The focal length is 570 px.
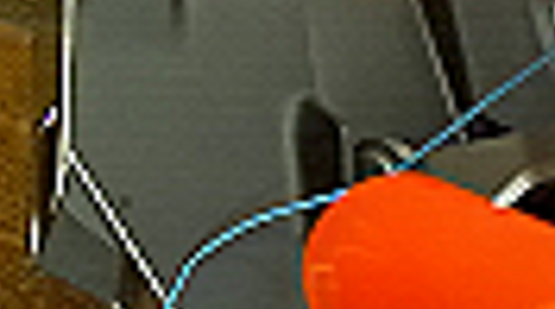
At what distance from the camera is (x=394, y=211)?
165 mm

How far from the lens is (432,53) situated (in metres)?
0.655

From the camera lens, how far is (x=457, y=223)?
0.150 m

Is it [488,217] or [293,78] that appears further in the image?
[293,78]

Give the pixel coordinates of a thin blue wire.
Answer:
(217, 236)

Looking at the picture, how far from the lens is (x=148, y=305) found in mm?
420

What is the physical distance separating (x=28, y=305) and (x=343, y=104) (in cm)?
43.8

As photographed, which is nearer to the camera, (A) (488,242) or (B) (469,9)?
(A) (488,242)

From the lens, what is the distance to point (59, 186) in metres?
0.410

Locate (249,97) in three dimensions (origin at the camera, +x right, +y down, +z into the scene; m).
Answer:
(-0.025, -0.049, 0.487)

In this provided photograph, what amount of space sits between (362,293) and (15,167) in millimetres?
617

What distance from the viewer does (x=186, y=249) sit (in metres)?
0.419

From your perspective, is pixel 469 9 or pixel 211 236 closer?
pixel 211 236

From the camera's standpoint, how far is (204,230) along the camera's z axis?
0.429 metres

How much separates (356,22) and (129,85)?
0.276m

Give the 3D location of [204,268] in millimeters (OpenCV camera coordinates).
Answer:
(-54, 83, 420)

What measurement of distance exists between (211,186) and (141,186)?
0.054 meters

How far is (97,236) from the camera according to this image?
0.435 metres
